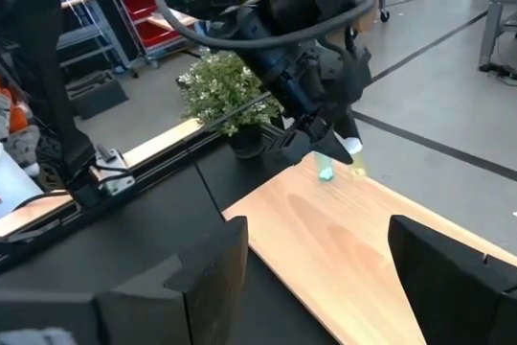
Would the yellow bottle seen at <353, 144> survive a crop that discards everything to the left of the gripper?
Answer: yes
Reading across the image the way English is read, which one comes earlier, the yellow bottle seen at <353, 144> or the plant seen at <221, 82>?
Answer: the plant
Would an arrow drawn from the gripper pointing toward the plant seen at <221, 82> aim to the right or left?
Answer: left
